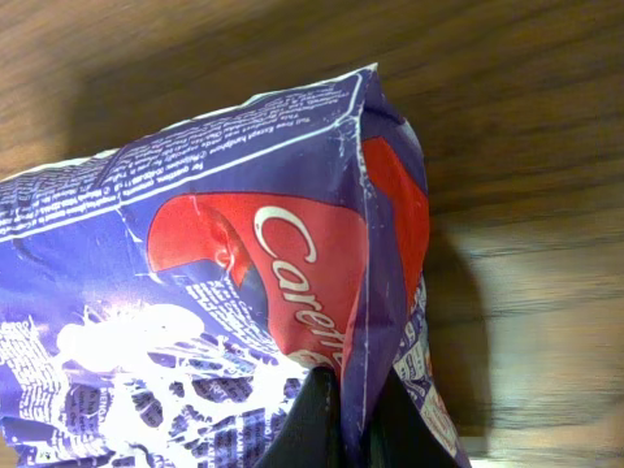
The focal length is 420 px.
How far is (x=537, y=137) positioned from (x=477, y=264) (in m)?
0.04

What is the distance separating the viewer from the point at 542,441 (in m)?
0.12

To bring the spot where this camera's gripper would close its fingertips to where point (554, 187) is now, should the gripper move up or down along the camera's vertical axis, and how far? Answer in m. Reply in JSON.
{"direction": "up", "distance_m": 0.045}

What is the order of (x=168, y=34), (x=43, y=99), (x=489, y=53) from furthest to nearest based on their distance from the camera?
(x=43, y=99) > (x=168, y=34) > (x=489, y=53)

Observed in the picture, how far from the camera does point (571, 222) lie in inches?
3.79

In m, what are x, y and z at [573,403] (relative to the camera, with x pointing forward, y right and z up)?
(0.112, 0.073, -0.047)

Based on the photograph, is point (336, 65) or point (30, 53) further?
point (30, 53)

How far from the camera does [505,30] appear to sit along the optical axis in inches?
3.46

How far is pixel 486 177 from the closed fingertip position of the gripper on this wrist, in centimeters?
6.0

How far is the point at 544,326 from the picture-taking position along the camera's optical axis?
4.23 inches

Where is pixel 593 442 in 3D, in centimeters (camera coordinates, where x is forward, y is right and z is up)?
(11.4, 8.0, -5.9)

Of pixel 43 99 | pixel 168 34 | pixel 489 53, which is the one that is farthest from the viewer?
pixel 43 99

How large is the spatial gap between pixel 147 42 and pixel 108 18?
0.01 m

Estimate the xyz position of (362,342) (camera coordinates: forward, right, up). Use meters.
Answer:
(0.070, 0.008, -0.018)

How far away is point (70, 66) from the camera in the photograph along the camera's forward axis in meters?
0.13

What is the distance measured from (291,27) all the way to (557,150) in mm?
70

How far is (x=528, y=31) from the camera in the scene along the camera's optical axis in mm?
86

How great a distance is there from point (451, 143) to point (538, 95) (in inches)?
0.84

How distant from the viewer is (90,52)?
0.13 metres

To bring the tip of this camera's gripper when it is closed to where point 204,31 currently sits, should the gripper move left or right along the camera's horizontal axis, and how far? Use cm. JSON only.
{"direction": "left", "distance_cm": 3.5}

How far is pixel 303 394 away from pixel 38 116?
0.13 m

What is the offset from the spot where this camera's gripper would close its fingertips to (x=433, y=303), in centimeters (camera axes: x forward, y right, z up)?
(2.2, 2.8, 1.5)

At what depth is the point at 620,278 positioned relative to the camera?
9.6 centimetres

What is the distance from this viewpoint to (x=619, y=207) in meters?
0.09

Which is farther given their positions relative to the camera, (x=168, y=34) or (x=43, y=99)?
(x=43, y=99)

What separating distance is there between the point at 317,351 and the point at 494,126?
0.07 m
